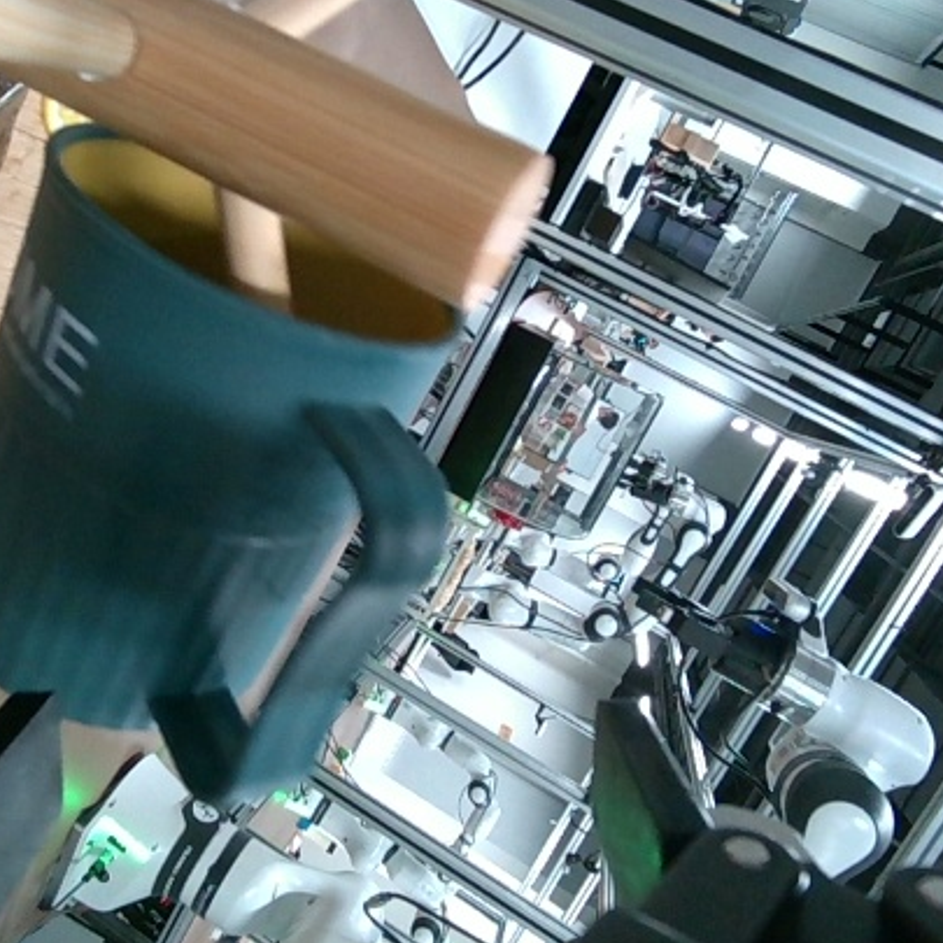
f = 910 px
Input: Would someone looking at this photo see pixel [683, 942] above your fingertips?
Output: No
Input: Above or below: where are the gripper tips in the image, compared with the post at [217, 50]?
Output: Below
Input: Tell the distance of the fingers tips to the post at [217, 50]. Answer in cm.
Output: About 11.9 centimeters
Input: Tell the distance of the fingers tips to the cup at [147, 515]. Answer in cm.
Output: About 5.8 centimeters
